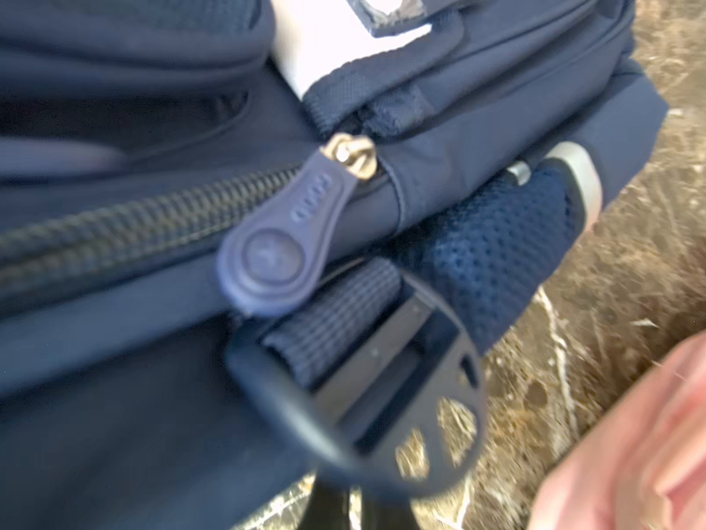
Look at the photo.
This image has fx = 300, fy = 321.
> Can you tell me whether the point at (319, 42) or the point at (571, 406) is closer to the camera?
The point at (319, 42) is in front.
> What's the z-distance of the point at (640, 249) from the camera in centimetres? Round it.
The point at (640, 249) sits about 19 centimeters away.
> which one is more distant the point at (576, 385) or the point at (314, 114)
The point at (576, 385) is further.
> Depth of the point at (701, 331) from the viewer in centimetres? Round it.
Looks like 19 centimeters.
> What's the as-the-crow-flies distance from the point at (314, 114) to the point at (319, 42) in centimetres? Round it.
They're about 2 centimeters apart.
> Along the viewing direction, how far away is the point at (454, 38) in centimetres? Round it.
Around 9 centimeters.
